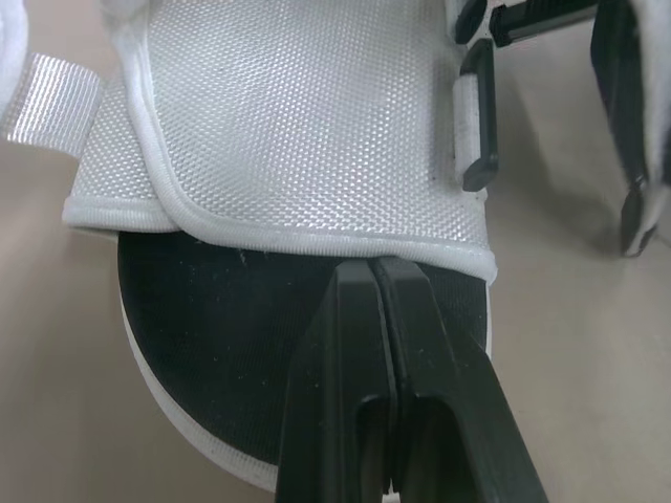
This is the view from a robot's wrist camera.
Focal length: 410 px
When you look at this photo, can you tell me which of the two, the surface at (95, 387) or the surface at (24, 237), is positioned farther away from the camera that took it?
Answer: surface at (24, 237)
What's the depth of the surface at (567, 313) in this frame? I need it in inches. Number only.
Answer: 4.3
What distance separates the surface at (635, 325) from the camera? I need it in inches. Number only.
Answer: 4.3
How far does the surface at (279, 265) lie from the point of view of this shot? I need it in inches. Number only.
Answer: 4.1
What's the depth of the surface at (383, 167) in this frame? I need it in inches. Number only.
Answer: 4.1
